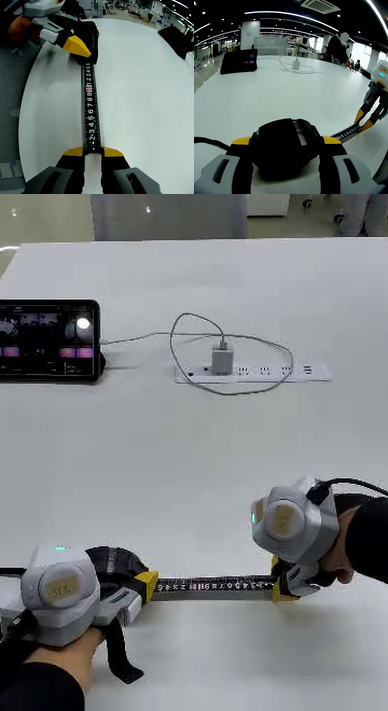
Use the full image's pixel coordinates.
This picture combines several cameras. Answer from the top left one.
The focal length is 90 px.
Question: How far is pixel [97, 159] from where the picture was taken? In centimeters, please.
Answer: 11.0

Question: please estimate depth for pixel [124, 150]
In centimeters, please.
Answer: 11.7

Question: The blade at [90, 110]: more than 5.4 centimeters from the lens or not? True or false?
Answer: true

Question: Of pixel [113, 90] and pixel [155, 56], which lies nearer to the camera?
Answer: pixel [113, 90]

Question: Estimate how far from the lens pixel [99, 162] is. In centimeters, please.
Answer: 10.8

